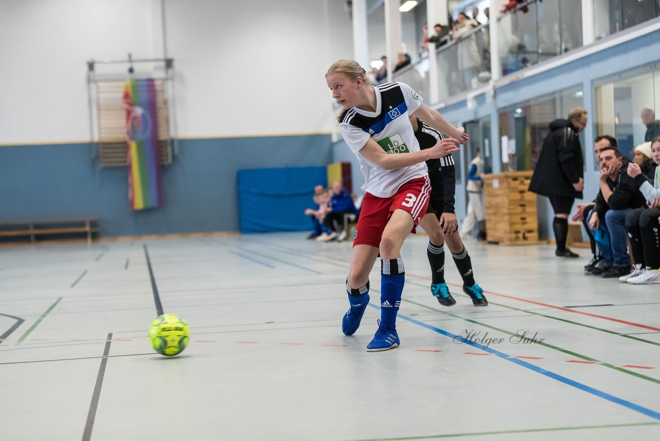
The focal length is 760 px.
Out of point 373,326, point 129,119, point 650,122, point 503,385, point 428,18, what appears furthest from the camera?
point 129,119

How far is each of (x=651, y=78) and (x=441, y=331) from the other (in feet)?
22.0

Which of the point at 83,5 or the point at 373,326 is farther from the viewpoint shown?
the point at 83,5

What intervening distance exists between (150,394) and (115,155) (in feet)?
73.6

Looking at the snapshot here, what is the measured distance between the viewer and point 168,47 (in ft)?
81.6

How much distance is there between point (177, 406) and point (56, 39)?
23.7 metres

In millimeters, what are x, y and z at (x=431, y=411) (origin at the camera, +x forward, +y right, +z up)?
(2712, 364, -685)

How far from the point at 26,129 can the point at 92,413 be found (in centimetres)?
2312

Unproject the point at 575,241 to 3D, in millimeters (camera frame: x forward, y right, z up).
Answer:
(11569, 3745, -318)

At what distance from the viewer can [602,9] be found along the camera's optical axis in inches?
427

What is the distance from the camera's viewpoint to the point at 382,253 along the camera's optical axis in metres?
4.02

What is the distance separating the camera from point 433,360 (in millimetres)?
3644

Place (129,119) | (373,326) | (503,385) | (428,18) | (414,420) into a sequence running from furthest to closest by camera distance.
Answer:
(129,119) → (428,18) → (373,326) → (503,385) → (414,420)

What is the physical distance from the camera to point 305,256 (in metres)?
12.1

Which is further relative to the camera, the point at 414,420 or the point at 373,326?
the point at 373,326

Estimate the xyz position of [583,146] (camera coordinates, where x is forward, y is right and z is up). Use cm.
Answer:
(1174, 392, 115)

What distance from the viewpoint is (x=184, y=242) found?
20.6 metres

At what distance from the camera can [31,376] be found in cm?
362

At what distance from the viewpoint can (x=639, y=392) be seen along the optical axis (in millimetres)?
2883

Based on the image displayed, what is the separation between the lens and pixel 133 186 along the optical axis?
2459 centimetres

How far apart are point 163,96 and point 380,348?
2212cm

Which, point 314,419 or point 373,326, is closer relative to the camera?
point 314,419

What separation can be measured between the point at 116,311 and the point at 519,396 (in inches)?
160
